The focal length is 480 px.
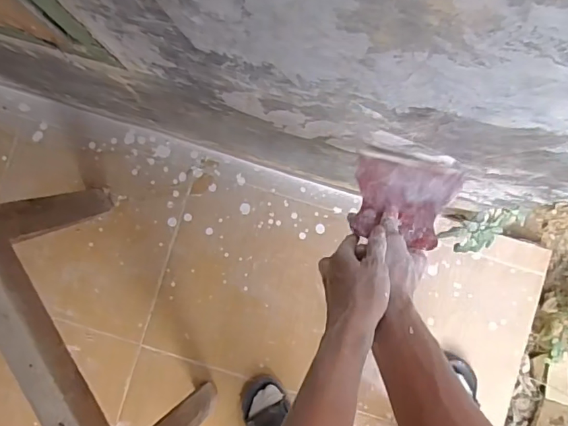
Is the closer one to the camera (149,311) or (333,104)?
(333,104)

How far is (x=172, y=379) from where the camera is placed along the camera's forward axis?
3.359 ft

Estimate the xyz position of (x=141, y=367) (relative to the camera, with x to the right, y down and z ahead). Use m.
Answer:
(-0.306, 0.330, 1.030)

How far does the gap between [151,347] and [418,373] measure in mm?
772

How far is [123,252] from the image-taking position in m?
1.039

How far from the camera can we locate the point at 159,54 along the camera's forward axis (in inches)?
18.71

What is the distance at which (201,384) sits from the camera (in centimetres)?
102.6

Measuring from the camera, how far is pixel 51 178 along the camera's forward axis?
1.069m

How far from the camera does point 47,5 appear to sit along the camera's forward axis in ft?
1.458

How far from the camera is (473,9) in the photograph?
235 millimetres

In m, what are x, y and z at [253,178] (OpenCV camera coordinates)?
(-0.067, -0.074, 1.044)

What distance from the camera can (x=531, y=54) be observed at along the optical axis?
0.260 m

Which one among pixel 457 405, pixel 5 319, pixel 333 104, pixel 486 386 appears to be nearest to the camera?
pixel 457 405

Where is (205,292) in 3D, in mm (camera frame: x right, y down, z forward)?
(-171, 173, 1041)

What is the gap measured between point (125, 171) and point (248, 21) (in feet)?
2.592

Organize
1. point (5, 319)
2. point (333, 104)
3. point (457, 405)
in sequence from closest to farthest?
point (457, 405) → point (333, 104) → point (5, 319)

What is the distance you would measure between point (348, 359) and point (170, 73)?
1.171 feet

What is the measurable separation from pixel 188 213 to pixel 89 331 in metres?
0.327

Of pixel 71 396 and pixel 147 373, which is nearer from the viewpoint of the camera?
pixel 71 396

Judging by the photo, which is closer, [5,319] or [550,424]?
[5,319]

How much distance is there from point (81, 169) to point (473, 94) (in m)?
0.933

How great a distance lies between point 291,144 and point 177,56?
0.291 metres

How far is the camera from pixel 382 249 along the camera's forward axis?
1.512 feet
